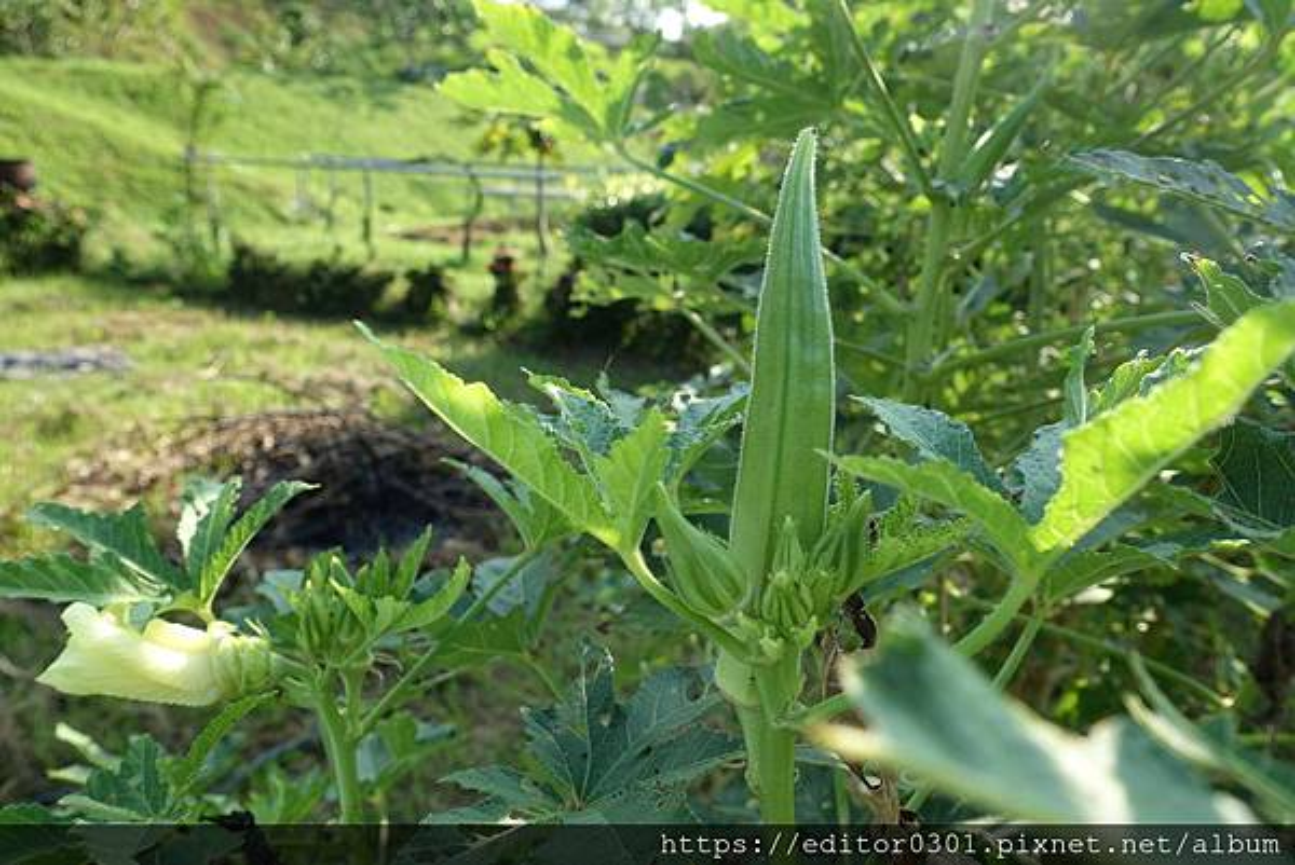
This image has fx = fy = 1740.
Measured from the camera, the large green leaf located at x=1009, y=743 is 317 mm away.
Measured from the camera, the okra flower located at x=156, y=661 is 545 mm away.
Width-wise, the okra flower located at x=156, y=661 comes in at 26 mm.
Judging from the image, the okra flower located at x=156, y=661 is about 68 mm long.
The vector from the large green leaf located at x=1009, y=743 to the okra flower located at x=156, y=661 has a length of 318 mm.
